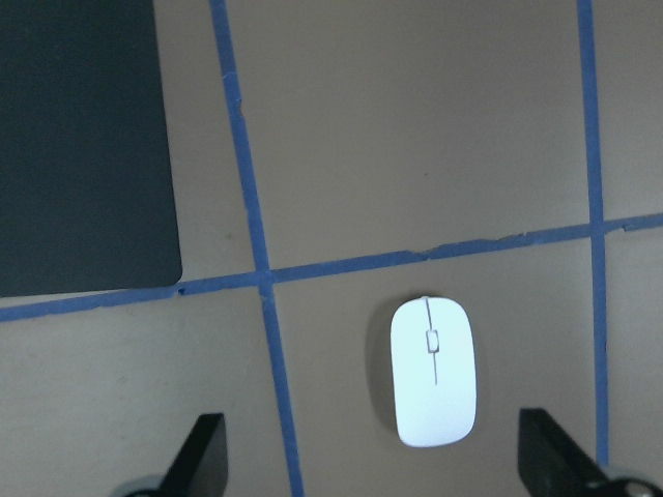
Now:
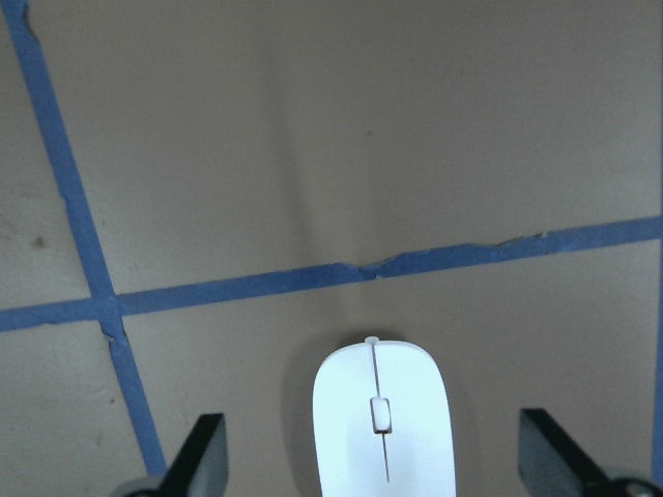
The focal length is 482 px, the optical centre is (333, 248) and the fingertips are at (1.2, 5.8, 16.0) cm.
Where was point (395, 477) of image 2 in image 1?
[440, 382]
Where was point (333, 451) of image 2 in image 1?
[403, 365]
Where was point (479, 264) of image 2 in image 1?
[487, 252]
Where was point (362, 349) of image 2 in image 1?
[420, 301]
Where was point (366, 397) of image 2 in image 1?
[423, 330]
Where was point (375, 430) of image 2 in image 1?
[429, 350]
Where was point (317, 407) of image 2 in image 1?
[394, 337]
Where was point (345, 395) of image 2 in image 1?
[411, 329]
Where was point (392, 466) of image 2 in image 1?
[438, 374]
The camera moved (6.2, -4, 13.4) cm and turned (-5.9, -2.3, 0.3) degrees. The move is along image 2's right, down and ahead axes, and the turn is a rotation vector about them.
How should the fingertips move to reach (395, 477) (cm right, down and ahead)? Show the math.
Match in image 1: (440, 382)
Lens distortion: small
With the camera's turn undone = (440, 382) rotated by (5.9, 2.3, -0.3) degrees = (458, 330)
Shift in y = 330 − 477 = -147 px
Pixels from centre = 330 − 248 = 82 px
Depth = (focal length × move down − pixels from centre × move ahead) ÷ shift = (482 × (-4) − 82 × 13.4) ÷ (-147) = (-1928 − 1098.8) ÷ (-147) = -3026.8 ÷ (-147) = 20.6 cm
Right of the camera = (x − centre x) × depth ÷ focal length = (395 − 333) × 20.6 ÷ 482 = 2.6 cm
Down from the camera = (y − centre y) × depth ÷ focal length = (477 − 248) × 20.6 ÷ 482 = 9.8 cm
Offset = (right, down, depth) − fingertips = (2.6, 9.8, 20.6) − (1.2, 5.8, 16.0) = (1.4, 4.0, 4.6) cm
Between the fingers? no
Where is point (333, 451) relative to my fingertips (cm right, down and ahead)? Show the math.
Match in image 1: (403, 365)
Lens distortion: small
With the camera's turn undone = (403, 365) rotated by (5.9, 2.3, -0.3) degrees = (422, 314)
Shift in y = 314 − 451 = -137 px
Pixels from centre = 314 − 248 = 66 px
Depth = (focal length × move down − pixels from centre × move ahead) ÷ shift = (482 × (-4) − 66 × 13.4) ÷ (-137) = (-1928 − 884.4) ÷ (-137) = -2812.4 ÷ (-137) = 20.5 cm
Right of the camera = (x − centre x) × depth ÷ focal length = (333 − 333) × 20.5 ÷ 482 = 0.0 cm
Down from the camera = (y − centre y) × depth ÷ focal length = (451 − 248) × 20.5 ÷ 482 = 8.6 cm
Offset = (right, down, depth) − fingertips = (0.0, 8.6, 20.5) − (1.2, 5.8, 16.0) = (-1.2, 2.8, 4.5) cm
Between the fingers? no
